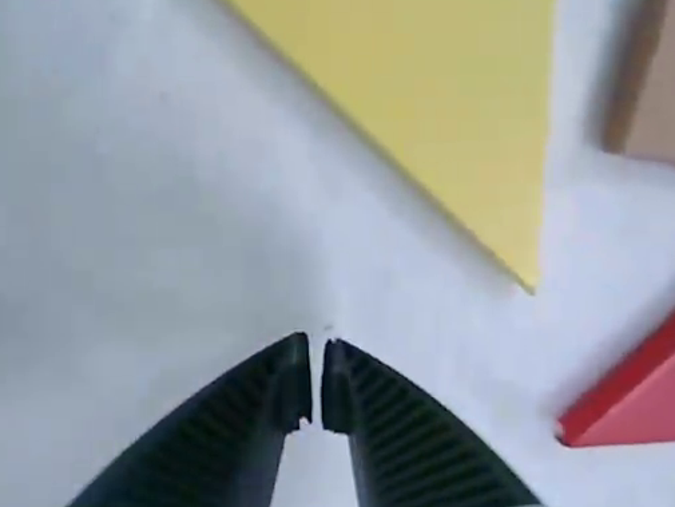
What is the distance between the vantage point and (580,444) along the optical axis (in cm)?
12.8

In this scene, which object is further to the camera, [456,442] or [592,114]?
[592,114]

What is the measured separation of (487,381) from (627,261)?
3.9cm

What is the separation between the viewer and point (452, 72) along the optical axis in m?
0.11

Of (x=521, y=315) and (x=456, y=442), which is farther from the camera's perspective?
(x=521, y=315)

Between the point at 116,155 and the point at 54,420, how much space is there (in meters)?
0.06

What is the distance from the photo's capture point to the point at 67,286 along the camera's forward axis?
12.4 centimetres

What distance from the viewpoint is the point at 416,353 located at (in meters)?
0.13

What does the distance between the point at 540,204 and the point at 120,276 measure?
0.278 ft

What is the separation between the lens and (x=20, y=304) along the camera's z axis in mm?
124

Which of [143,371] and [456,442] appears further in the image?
[143,371]

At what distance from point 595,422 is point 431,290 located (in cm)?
4.5

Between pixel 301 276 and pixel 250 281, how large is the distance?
1.1 centimetres

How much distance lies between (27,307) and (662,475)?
147mm

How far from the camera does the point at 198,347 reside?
128 mm

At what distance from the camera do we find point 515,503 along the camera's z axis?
8.3cm

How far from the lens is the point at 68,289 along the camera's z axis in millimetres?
124

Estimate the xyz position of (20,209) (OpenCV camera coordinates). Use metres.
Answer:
(-0.062, -0.009, 0.120)

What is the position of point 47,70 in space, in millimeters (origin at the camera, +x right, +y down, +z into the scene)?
(-54, -34, 114)

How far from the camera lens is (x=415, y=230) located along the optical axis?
124 millimetres

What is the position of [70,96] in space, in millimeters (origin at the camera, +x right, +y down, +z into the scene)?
(-50, -29, 115)
